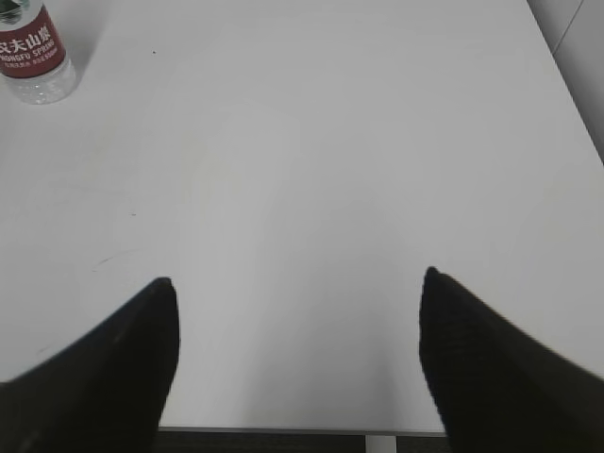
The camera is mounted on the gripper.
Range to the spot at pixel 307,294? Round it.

36 cm

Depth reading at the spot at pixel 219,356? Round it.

33 cm

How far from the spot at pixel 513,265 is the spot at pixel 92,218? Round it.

35 cm

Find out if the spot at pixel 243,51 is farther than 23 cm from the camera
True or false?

true

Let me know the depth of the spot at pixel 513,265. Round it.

38 cm

